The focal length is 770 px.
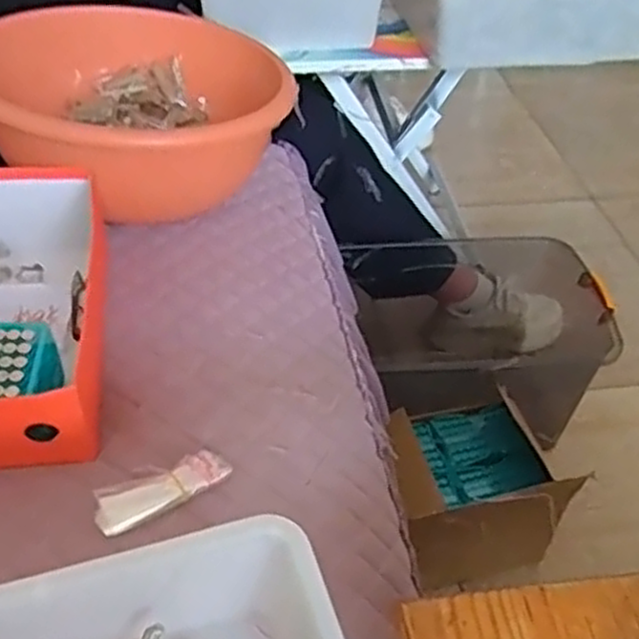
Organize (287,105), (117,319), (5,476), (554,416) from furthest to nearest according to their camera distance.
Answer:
(554,416), (287,105), (117,319), (5,476)

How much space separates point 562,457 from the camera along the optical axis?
1.24m

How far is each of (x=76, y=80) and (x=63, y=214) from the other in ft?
0.79

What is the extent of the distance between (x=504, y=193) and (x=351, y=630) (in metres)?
1.40

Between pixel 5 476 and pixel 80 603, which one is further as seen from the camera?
pixel 5 476

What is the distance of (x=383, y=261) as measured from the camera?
127.0 centimetres

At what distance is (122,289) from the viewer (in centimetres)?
79.1

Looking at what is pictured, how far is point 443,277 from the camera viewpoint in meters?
1.32

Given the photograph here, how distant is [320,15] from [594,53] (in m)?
0.39

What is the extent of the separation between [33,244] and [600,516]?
87.7 centimetres

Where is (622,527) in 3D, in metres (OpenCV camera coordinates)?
(0.454, 0.312, 1.119)

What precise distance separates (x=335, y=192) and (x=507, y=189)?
0.74m

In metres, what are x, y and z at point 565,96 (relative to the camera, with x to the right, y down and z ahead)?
(0.664, -0.595, 2.123)

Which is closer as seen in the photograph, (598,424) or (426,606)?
(426,606)

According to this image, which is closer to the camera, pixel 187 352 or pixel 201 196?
pixel 187 352

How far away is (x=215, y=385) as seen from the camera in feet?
2.34

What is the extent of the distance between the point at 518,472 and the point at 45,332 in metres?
0.67

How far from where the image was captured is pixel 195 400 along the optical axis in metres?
0.70

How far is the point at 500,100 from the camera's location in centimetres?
222.6

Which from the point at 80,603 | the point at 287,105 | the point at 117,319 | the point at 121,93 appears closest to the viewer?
the point at 80,603

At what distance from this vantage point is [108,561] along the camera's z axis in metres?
0.47

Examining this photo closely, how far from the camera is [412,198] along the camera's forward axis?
51.36 inches

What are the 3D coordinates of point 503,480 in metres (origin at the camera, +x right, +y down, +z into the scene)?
(0.253, 0.222, 1.033)
